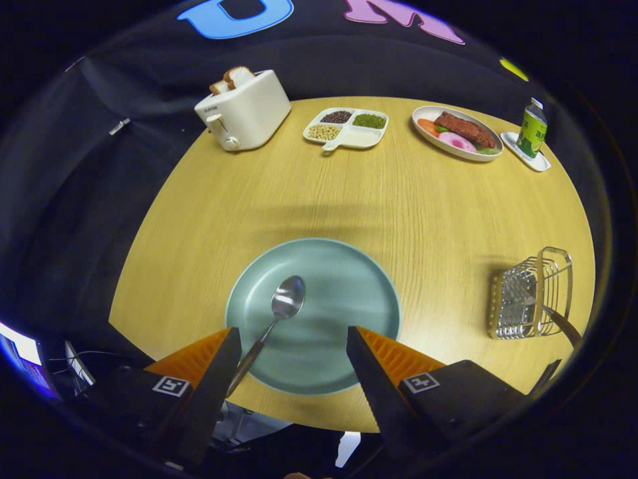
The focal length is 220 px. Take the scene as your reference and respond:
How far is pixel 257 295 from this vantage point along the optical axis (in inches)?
9.91

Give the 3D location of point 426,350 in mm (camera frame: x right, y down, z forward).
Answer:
(123, 136, 189)

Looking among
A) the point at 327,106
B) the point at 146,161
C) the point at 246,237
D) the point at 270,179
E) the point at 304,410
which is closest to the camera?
the point at 304,410

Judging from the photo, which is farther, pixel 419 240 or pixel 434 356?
pixel 419 240

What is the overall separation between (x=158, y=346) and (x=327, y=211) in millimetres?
375

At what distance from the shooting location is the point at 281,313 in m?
0.238

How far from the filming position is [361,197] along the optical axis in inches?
12.02

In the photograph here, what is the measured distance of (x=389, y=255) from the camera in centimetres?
25.4

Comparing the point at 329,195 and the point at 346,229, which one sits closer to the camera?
the point at 346,229

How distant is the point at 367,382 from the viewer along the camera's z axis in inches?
3.60

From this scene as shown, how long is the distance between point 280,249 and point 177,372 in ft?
0.666

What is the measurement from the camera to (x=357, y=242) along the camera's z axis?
10.67 inches

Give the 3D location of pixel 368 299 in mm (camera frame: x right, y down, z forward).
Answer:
(56, 75, 229)

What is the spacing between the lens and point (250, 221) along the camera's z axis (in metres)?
0.323

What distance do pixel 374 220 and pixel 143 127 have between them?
984 mm

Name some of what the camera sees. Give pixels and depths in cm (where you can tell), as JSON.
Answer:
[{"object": "green bottle", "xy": [532, 130]}, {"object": "metal spoon", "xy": [280, 310], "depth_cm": 23.9}, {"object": "wire cutlery holder", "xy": [529, 296]}, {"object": "pale green plate", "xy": [356, 293], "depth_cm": 23.6}, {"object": "table", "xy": [409, 199], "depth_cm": 28.7}, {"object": "white toaster", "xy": [245, 110], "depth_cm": 33.2}]

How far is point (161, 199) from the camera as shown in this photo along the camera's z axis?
1.393 feet

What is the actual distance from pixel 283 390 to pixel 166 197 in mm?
516
